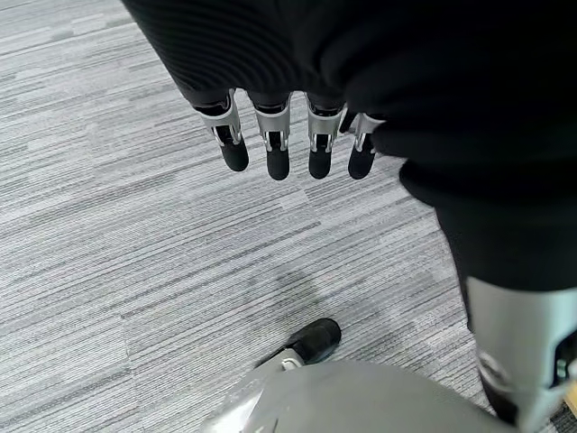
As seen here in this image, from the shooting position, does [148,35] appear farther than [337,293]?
No

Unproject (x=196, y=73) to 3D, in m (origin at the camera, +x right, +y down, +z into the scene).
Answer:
(-0.030, -0.048, 0.085)

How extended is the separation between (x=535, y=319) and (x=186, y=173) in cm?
76.6

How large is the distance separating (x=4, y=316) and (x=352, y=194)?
0.813 metres

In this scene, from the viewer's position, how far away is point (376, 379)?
13.0cm

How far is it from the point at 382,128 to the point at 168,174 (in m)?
0.759

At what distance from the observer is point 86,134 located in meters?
0.781

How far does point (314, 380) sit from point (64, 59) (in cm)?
123.4

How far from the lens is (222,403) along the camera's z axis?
536mm

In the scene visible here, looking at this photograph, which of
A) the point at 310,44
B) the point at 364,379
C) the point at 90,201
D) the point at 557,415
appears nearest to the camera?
the point at 310,44

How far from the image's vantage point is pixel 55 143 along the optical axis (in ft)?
2.515

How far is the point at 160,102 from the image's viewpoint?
0.828m

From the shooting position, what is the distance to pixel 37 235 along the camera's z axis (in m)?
0.659

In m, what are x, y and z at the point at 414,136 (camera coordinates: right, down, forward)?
(0.026, -0.021, 0.061)

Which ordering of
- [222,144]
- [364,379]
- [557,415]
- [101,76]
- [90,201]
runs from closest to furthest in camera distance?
[364,379] → [222,144] → [557,415] → [90,201] → [101,76]

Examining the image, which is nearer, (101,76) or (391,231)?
(391,231)

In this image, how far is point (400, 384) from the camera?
4.81 inches

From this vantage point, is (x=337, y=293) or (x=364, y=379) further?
(x=337, y=293)

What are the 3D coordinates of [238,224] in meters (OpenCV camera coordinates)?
(-0.136, -0.020, 0.680)

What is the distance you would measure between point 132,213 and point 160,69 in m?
0.500

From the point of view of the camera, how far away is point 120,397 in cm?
53.3

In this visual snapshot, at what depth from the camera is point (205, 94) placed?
10.3cm

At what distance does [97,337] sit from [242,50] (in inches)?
26.90
